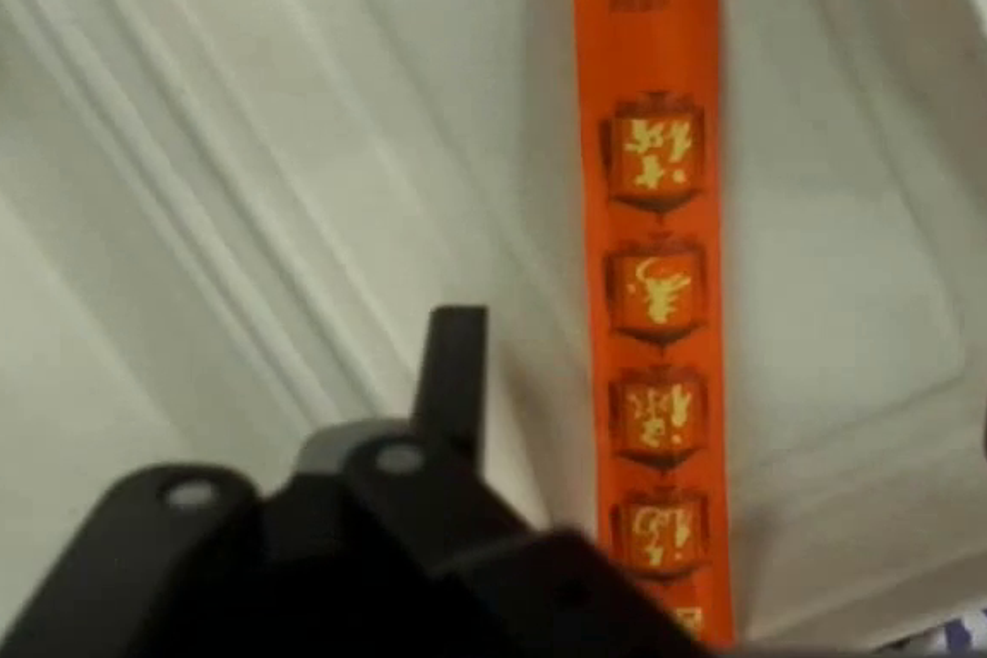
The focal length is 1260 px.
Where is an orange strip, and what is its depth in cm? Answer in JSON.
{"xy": [652, 53], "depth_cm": 23.5}
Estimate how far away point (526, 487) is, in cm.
27.2
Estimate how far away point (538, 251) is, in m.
0.259
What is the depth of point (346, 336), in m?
0.224
